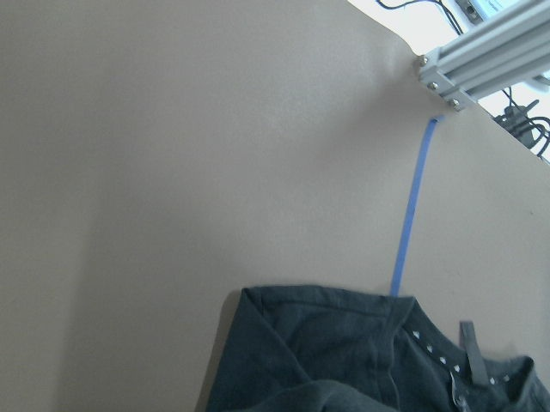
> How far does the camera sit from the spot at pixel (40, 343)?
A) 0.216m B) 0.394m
A)
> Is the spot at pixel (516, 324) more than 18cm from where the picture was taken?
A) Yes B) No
A)
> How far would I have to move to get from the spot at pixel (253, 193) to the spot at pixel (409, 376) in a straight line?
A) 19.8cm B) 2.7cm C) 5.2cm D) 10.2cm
A)
